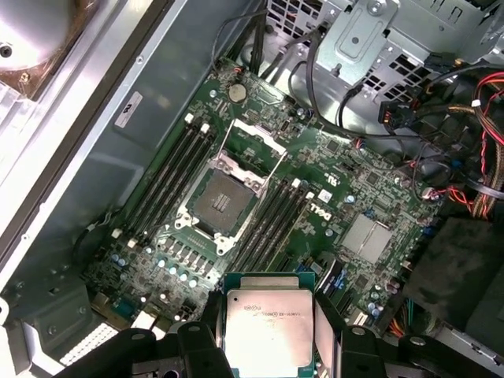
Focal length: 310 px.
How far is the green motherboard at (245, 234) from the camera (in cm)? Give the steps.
Real size ≈ 30.9 cm
Endpoints: (146, 172), (378, 318)
Apparent size = √((378 - 146)² + (318 - 172)²) = 274 px
Distance from the camera = focal length × real size / apparent size = 310 × 30.9 / 274 = 35.0 cm
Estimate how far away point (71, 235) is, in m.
0.28
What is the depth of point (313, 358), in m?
0.15
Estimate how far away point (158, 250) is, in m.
0.35
